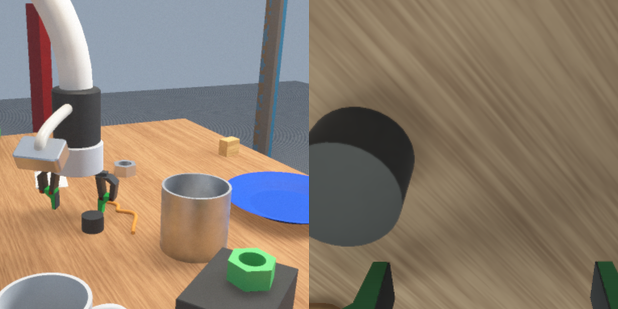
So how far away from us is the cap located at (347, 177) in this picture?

around 0.114 m

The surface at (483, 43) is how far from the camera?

around 0.118 m

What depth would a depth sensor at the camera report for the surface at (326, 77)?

around 0.125 m

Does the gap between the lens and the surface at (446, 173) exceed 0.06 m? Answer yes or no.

yes

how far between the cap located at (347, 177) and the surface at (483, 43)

around 0.049 m

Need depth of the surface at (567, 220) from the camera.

around 0.144 m

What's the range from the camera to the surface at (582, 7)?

around 0.113 m

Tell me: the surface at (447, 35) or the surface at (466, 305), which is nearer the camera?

the surface at (447, 35)

